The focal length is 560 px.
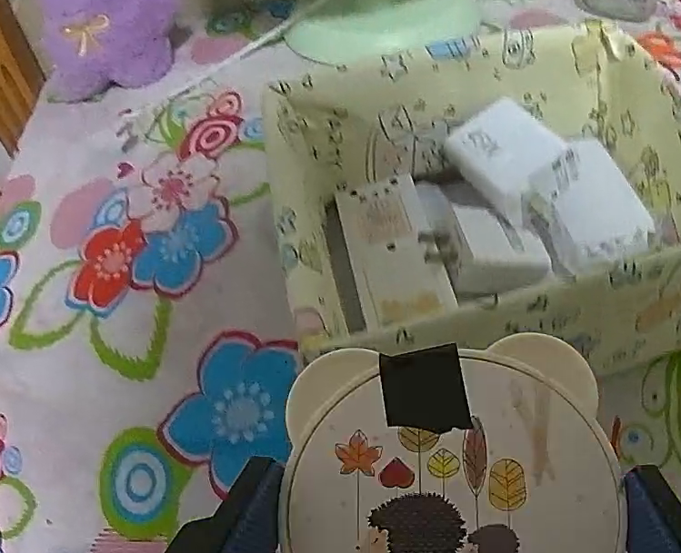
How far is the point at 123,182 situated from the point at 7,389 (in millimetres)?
167

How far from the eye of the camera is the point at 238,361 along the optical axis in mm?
287

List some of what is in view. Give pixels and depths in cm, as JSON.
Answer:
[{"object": "floral-clothed table", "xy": [99, 251], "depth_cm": 35.5}, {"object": "white chargers", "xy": [572, 196], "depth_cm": 26.7}]

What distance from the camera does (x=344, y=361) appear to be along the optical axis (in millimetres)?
122

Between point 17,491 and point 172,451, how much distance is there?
107 millimetres

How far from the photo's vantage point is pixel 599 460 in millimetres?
103

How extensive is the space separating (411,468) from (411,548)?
17mm

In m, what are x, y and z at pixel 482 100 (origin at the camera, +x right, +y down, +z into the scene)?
(0.072, -0.095, 0.281)

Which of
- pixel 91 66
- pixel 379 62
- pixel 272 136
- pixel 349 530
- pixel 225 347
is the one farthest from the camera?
pixel 91 66

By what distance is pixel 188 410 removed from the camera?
276 millimetres

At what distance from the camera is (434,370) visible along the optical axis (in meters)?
0.118

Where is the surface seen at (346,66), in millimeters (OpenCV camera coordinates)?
(0, -102, 259)

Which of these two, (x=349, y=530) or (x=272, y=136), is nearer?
(x=349, y=530)

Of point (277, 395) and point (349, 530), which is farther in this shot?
point (277, 395)

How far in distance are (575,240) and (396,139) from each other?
0.348 feet

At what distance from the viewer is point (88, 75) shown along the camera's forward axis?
0.450 meters

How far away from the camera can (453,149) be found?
0.280 metres

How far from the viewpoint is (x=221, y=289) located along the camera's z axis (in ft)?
1.038
